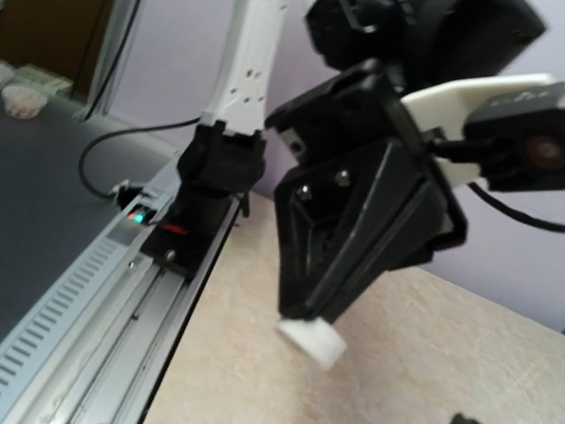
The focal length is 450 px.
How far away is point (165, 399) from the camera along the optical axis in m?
0.356

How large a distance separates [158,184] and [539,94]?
0.562 metres

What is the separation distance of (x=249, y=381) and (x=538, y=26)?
36.7 cm

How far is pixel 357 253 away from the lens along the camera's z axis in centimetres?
16.1

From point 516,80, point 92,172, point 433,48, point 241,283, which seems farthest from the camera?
point 92,172

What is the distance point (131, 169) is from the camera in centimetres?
63.8

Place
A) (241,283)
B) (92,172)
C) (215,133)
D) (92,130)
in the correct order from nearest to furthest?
(215,133), (241,283), (92,172), (92,130)

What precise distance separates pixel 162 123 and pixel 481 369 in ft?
2.081

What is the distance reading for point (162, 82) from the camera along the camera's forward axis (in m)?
0.720

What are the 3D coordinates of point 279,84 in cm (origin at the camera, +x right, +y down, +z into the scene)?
(0.2, -20.2, 69.8)

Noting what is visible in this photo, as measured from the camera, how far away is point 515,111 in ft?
0.482

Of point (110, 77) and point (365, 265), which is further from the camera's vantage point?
point (110, 77)

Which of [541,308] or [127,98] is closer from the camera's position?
[127,98]

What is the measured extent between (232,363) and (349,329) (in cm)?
17.9

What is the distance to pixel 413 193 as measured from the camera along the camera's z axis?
0.181m

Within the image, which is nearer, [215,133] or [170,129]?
[215,133]

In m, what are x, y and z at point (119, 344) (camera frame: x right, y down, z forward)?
(-0.141, 0.118, 0.381)

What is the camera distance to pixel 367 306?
0.599 metres

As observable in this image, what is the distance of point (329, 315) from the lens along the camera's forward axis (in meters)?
0.153

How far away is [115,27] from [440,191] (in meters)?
0.636

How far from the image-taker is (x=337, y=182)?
188 millimetres

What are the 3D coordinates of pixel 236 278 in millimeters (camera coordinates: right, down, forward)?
(-50, 79, 534)

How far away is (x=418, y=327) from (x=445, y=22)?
1.568 feet
